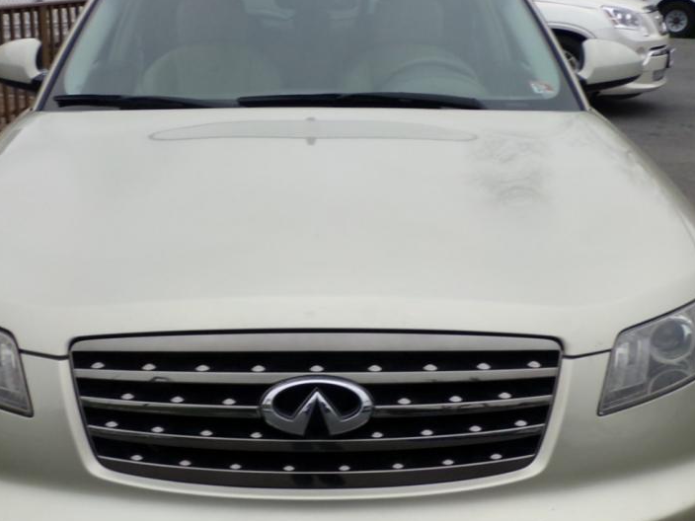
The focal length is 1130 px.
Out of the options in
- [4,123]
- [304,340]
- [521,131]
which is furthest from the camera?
[4,123]

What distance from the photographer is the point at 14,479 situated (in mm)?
2129

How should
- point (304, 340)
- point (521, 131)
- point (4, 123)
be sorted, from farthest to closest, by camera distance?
point (4, 123), point (521, 131), point (304, 340)

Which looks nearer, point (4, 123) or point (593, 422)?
point (593, 422)

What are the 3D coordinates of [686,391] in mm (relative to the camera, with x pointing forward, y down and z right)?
(2248, 258, 666)

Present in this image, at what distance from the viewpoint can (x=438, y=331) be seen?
6.96 ft

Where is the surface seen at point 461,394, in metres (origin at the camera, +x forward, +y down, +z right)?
(2.14, 0.25, 0.21)

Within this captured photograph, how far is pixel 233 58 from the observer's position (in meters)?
3.58

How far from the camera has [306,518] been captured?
2.08 meters

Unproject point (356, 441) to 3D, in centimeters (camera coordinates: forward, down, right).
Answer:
(212, 34, 2)

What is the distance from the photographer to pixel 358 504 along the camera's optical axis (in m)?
2.11

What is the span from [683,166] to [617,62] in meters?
5.06

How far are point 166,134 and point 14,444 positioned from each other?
120 centimetres

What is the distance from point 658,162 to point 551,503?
291 inches

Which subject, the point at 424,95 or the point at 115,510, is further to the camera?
the point at 424,95

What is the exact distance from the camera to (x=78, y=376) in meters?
2.12

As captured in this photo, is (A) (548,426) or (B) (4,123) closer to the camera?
(A) (548,426)

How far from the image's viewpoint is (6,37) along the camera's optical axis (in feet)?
28.5

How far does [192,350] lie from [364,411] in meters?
0.34

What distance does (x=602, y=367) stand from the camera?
2162mm

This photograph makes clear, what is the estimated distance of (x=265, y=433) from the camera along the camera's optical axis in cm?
212

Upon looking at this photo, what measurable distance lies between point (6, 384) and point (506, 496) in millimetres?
976

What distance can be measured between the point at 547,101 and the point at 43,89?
1.57 metres
